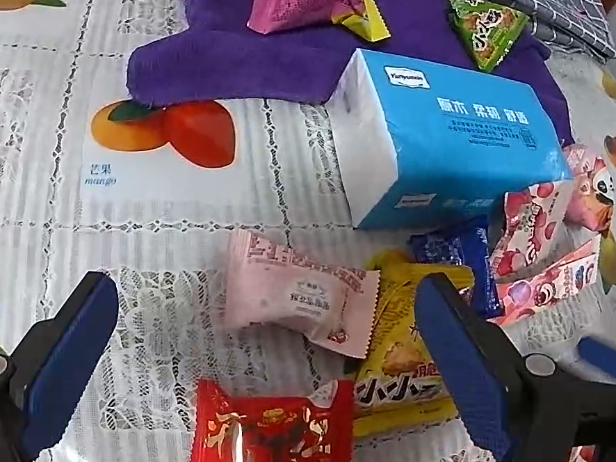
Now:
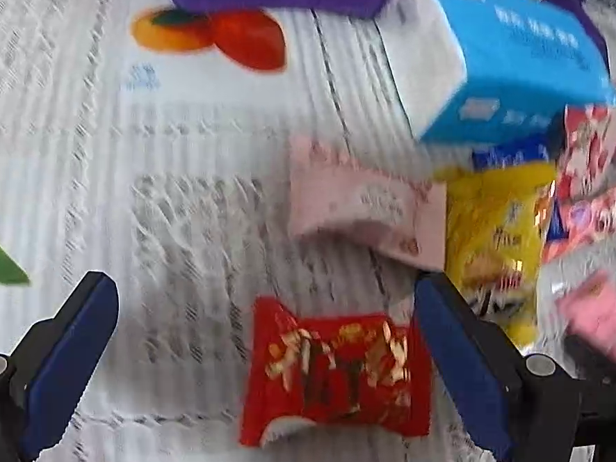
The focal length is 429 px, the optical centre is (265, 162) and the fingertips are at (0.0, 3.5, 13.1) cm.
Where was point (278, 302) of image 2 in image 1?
[216, 385]
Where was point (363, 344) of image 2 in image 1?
[285, 424]
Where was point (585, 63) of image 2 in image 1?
[533, 141]
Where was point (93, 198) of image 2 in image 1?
[59, 288]
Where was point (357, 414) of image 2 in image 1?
out of view
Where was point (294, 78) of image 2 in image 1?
[241, 172]
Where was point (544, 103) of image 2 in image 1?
[484, 189]
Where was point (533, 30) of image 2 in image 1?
[478, 114]
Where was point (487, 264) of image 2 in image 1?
[405, 353]
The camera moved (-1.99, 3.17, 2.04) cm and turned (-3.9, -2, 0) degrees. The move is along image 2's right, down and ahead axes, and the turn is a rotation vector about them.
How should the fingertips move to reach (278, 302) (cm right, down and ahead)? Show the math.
Same point in image 1: (216, 385)
Lens distortion: too large to triangulate
Estimated depth ≈ 14.9 cm
Right of the camera ≈ 0.5 cm
Down from the camera ≈ 5.1 cm
From the fingertips = (right, down, depth) - fingertips = (0.5, 5.1, 14.9) - (0.0, 3.5, 13.1) = (0.5, 1.6, 1.8) cm
Between the fingers? no
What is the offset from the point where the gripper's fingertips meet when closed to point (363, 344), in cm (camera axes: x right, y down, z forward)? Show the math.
Same point in image 1: (285, 424)
Lens distortion: too large to triangulate
Estimated depth ≈ 13.3 cm
Right of the camera ≈ 3.3 cm
Down from the camera ≈ 6.1 cm
From the fingertips = (right, down, depth) - fingertips = (3.3, 6.1, 13.3) - (0.0, 3.5, 13.1) = (3.3, 2.6, 0.2) cm
Between the fingers? no
